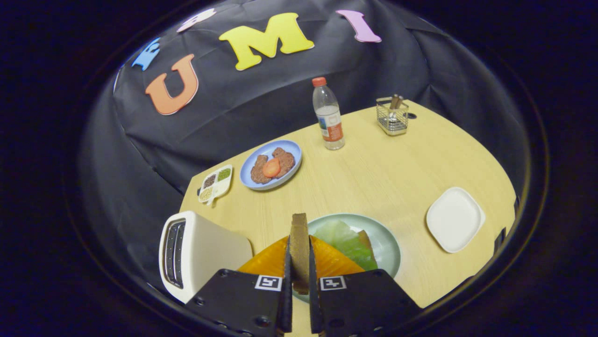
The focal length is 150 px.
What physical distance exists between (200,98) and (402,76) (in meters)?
1.049

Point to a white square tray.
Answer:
(454,219)

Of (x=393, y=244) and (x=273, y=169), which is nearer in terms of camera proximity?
(x=393, y=244)

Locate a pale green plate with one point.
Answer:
(385, 243)

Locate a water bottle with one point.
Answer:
[328, 114]

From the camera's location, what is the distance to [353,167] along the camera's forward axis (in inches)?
14.49

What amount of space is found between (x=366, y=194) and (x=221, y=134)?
2.233ft

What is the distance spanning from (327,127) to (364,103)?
1.558 ft

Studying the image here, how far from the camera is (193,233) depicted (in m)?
0.142

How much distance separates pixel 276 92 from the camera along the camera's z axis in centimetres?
57.5

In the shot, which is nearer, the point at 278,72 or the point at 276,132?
the point at 278,72

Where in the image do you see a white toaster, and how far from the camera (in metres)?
(198, 250), 0.129 metres

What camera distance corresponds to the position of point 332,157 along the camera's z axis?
0.423m

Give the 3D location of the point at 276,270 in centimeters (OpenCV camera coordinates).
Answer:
(-1.8, 7.5, 7.7)

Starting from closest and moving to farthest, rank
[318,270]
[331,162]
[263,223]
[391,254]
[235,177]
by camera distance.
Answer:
[318,270] < [391,254] < [263,223] < [331,162] < [235,177]

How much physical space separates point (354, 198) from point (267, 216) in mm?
204

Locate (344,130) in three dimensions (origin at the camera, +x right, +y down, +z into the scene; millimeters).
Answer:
(145, -168, 508)

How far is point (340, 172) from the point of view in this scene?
37.2 cm

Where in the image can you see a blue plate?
(271, 164)

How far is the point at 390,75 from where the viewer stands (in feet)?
1.748

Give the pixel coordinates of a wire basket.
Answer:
(392, 117)

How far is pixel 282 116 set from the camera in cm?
66.3

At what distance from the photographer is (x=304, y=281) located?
0.079m
